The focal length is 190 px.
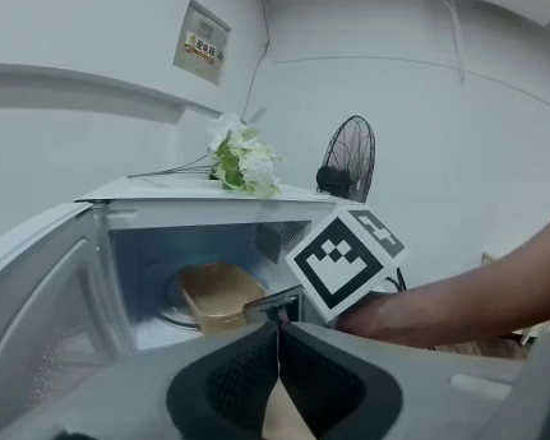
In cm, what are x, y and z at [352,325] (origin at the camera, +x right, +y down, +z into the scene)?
(7.3, 9.9, 15.9)

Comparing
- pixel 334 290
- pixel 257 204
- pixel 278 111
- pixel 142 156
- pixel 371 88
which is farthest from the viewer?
pixel 278 111

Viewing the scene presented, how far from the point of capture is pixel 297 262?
0.17 metres

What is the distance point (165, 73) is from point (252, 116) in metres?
0.88

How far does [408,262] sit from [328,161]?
106.9 cm

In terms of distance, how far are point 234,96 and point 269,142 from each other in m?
0.51

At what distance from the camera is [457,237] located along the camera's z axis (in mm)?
1175

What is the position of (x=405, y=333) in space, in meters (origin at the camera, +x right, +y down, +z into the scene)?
(0.119, 0.103, 0.139)

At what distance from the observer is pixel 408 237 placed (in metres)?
1.36

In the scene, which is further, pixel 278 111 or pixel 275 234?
pixel 278 111

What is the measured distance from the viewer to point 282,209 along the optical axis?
27.1 cm

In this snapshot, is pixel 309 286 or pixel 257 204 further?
pixel 257 204

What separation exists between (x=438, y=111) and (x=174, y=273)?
1.86 metres

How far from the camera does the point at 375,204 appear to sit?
1432 mm

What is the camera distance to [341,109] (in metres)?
1.40

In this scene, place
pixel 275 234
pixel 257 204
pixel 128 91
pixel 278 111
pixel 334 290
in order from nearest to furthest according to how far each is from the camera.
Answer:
pixel 334 290 → pixel 257 204 → pixel 275 234 → pixel 128 91 → pixel 278 111

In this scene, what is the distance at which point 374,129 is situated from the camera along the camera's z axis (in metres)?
1.32

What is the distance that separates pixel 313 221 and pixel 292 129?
1.51 m

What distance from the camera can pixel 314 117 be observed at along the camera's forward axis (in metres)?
1.50

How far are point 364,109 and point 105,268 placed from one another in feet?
5.65

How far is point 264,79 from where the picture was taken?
1574mm

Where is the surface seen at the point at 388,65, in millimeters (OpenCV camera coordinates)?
(880, -1224, 1159)

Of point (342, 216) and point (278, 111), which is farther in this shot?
point (278, 111)
